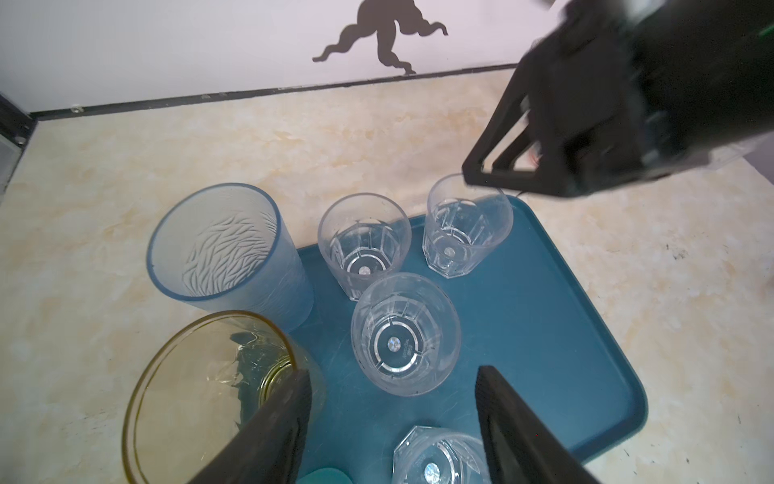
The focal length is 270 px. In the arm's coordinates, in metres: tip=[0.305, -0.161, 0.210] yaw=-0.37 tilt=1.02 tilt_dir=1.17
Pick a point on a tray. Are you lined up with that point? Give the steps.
Tray: at (533, 325)
Spot straight below the gripper: (377, 399)
Error right in the picture: about 0.174 m
Error up in the picture: about 0.066 m
Picture right, in the arm's axes = (cos(yaw), sin(yaw)) = (cos(-0.37), sin(-0.37)) = (0.932, -0.362)
Picture up, in the arm's axes = (-sin(yaw), cos(yaw)) = (0.362, 0.932)
Move = error right * picture right + error up * picture up = 0.174 * (0.932, -0.362) + 0.066 * (0.362, 0.932) = (0.186, -0.001) m
Target = tip + move = (0.305, -0.161) + (0.186, -0.001) = (0.491, -0.162) m
Distance to move = sqrt(0.186^2 + (-0.001)^2) = 0.186 m
Lined up (within 0.02 m)? 0.186 >= 0.02, so no
